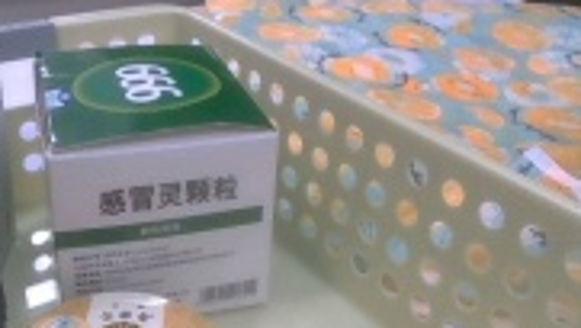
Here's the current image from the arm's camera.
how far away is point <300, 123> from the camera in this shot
About 27.6 cm
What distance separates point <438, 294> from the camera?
About 24.0 cm
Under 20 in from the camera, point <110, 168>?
Yes
